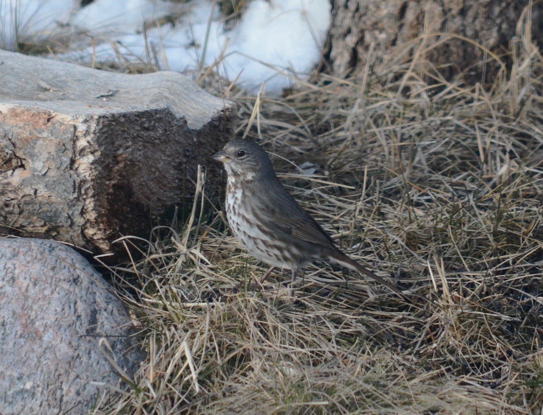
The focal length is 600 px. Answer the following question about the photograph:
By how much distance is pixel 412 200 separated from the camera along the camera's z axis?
4.38 meters

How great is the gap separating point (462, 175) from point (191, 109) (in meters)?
2.16

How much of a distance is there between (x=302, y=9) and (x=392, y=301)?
393 cm

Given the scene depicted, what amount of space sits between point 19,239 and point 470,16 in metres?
4.39

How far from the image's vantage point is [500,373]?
313 cm

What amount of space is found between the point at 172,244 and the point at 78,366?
1.16 m

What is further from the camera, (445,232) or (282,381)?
(445,232)

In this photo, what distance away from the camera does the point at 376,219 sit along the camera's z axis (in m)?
4.25

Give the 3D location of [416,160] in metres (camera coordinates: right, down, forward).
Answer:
(1.14, -0.37, 4.68)

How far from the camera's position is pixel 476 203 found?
4.14m

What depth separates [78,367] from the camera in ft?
9.48

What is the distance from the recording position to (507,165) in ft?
14.7

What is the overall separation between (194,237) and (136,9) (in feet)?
14.2

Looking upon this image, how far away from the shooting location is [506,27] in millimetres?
5621

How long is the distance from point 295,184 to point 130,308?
5.96 ft

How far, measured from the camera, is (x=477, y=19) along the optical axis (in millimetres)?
5547

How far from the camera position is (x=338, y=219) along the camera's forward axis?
4.31 meters

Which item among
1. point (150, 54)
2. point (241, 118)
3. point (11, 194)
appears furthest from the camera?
point (150, 54)

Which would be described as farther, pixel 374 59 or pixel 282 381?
pixel 374 59

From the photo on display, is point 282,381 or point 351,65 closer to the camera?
point 282,381

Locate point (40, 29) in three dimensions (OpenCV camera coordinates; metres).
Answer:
(-2.63, -2.03, 6.78)

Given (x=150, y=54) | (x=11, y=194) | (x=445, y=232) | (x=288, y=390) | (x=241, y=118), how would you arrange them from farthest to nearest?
(x=150, y=54) → (x=241, y=118) → (x=445, y=232) → (x=11, y=194) → (x=288, y=390)

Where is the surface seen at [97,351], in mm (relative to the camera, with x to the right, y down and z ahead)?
(-868, 717, 2975)
